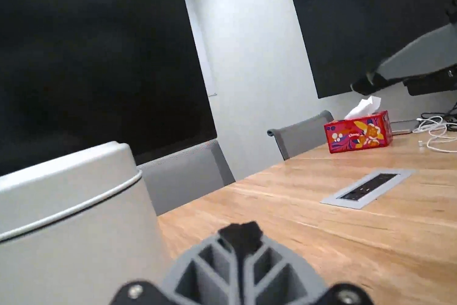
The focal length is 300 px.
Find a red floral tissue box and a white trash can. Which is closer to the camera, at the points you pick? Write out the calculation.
Red floral tissue box: at (364, 132), depth ≈ 110.2 cm
White trash can: at (44, 240), depth ≈ 16.8 cm
Depths: 16.8 < 110.2
Answer: white trash can
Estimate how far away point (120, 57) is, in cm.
42.3
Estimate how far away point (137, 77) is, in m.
0.439
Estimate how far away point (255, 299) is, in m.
0.078
